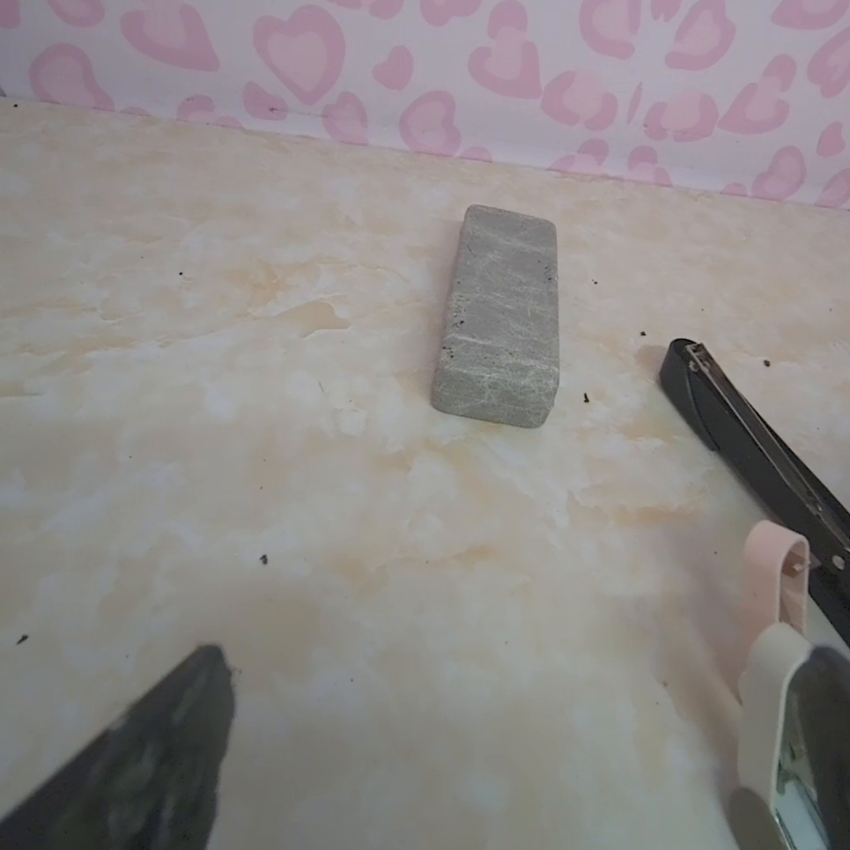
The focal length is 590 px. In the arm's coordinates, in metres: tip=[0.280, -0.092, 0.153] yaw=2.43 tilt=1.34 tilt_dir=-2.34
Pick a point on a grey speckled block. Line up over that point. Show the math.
Grey speckled block: pixel (498, 355)
Spot straight below the gripper: below the picture
Offset right in the picture ~ 0.021 m
Offset up in the picture ~ 0.196 m
Picture right, in the arm's axes = (cos(yaw), sin(yaw)) = (cos(2.43), sin(2.43)) = (-0.757, 0.653)
Picture up, in the arm's axes = (-sin(yaw), cos(yaw)) = (-0.653, -0.757)
Move = offset right * picture right + offset up * picture up = 0.021 * (-0.757, 0.653) + 0.196 * (-0.653, -0.757) = (-0.144, -0.135) m
Target = tip + move = (0.280, -0.092) + (-0.144, -0.135) = (0.136, -0.227) m
Length of the move = sqrt((-0.144)**2 + (-0.135)**2) = 0.197 m
Already lined up (within 0.02 m)? 0.197 >= 0.02, so no
